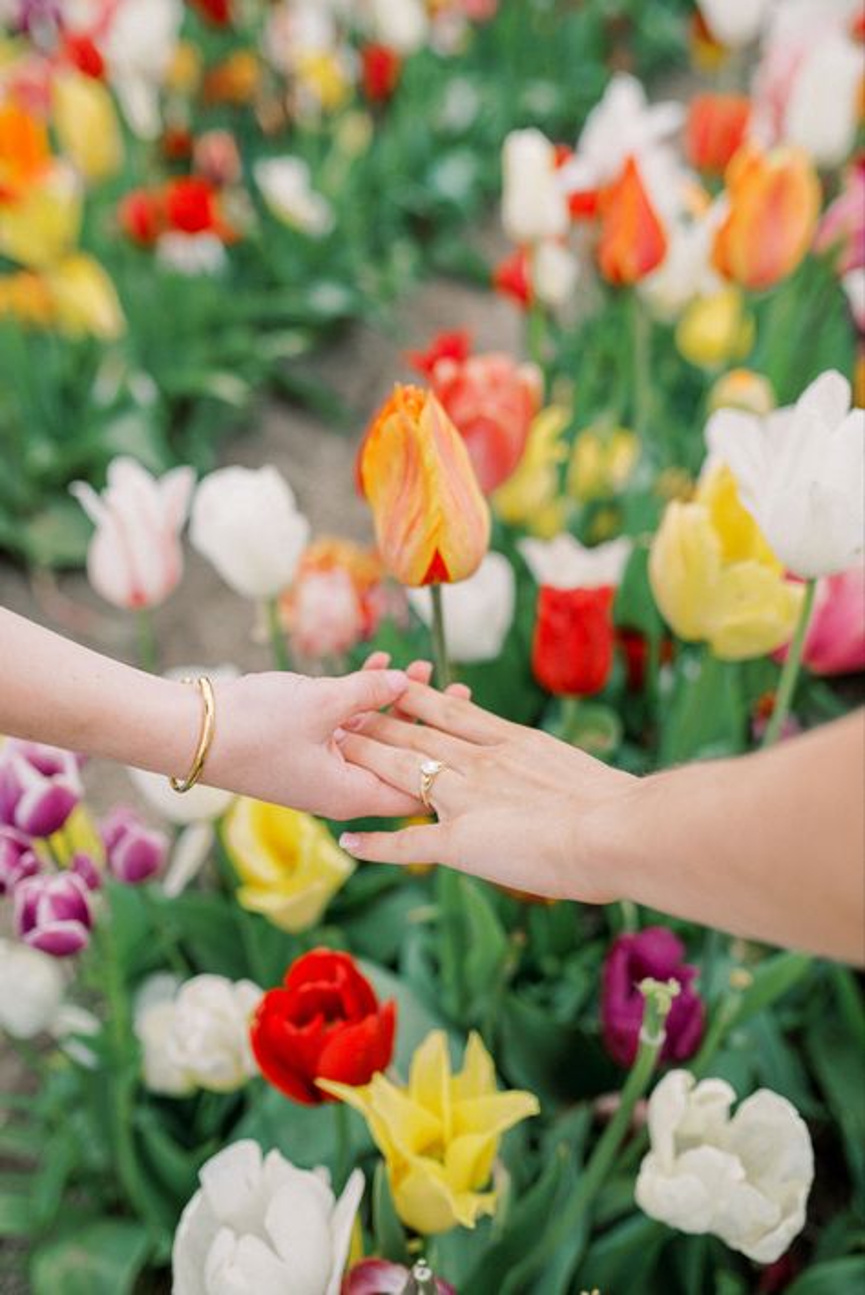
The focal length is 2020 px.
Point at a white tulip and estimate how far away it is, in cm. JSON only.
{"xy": [727, 1166], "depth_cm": 89.9}
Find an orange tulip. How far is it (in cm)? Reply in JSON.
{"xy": [422, 491], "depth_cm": 92.6}
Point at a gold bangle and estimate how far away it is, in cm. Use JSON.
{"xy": [203, 735], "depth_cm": 93.8}
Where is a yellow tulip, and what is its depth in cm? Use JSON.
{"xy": [438, 1133], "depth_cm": 92.3}
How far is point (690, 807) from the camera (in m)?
0.789
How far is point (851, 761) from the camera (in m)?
0.725
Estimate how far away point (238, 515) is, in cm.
107.1
